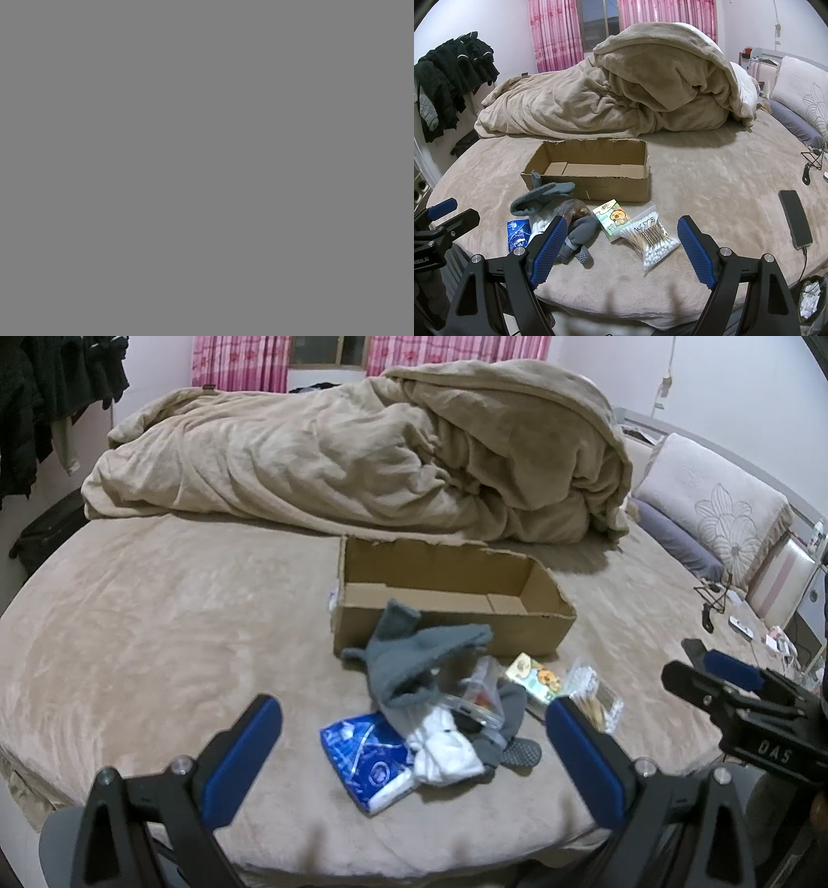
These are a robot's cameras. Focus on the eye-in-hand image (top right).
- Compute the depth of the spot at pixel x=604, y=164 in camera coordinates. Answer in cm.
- About 41.0 cm from the camera.
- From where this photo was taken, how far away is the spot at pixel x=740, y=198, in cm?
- Estimated at 29.2 cm.
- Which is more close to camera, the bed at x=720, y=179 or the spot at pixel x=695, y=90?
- Closer: the bed at x=720, y=179
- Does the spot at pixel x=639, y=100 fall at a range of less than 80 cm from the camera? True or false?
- true
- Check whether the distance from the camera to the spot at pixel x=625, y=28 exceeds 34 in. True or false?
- true
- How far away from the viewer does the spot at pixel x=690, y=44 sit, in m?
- About 0.285 m.
